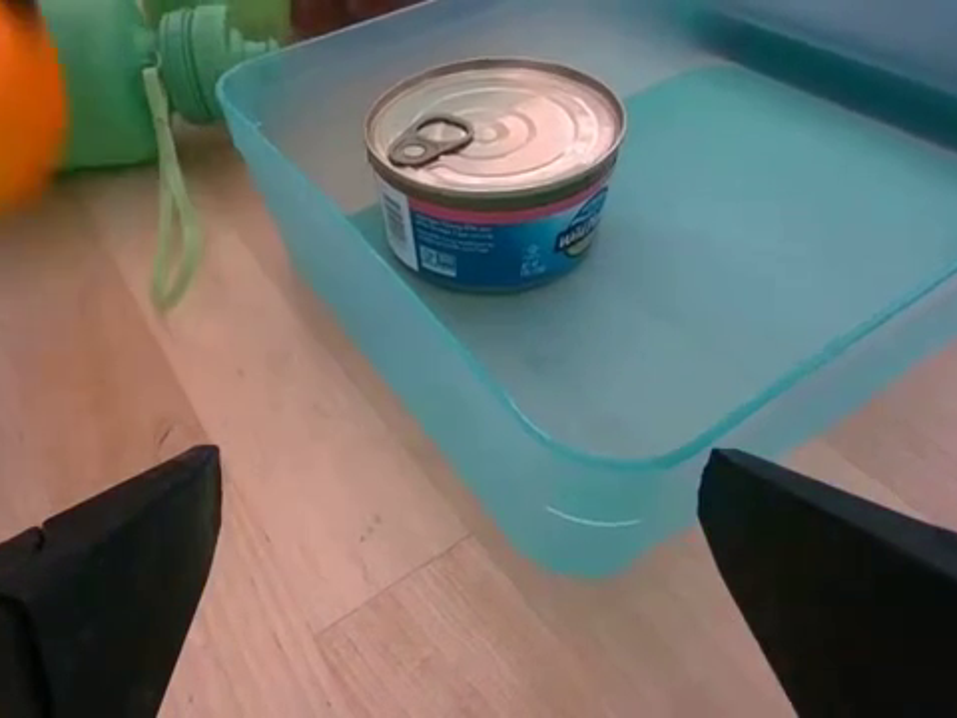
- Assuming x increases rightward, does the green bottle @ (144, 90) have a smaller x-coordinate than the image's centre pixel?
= yes
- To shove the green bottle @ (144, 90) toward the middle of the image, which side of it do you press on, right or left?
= left
